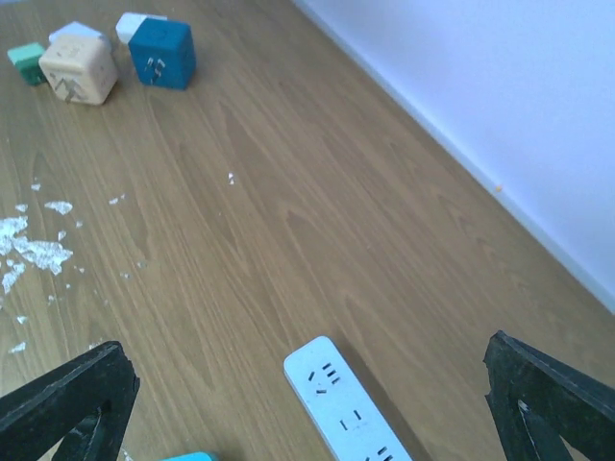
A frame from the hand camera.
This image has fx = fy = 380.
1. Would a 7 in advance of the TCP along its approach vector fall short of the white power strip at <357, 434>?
No
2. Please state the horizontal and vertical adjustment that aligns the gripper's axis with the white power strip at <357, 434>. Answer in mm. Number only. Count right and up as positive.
(35, -180)
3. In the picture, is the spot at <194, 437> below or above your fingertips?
Below
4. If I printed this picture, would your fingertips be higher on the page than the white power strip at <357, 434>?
Yes
